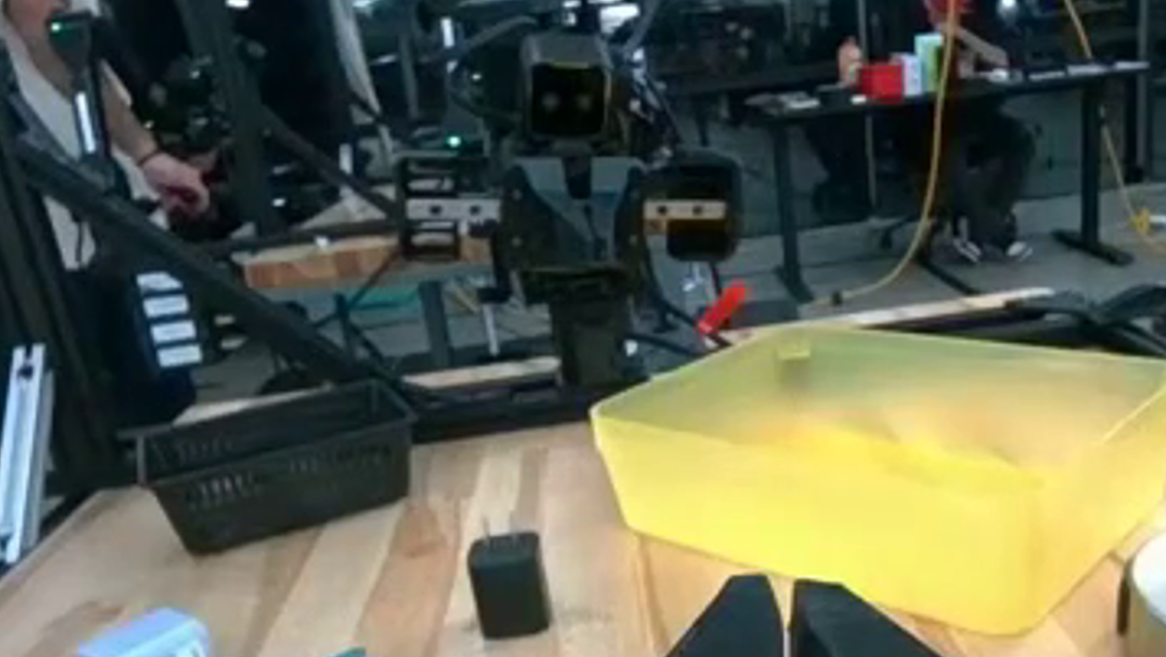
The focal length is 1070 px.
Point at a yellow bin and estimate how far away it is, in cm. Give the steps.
Position in the image: (765, 459)
Opposite edges: (599, 446), (1154, 505)
Apparent size = √((1154 - 599)² + (505 - 446)²) = 558 px
Physical size ≈ 27.5 cm
Depth = focal length · physical size / apparent size = 1070 · 27.5 / 558 = 52.7 cm
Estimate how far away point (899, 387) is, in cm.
64.2
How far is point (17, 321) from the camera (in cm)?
69.3
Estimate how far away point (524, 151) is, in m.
0.614
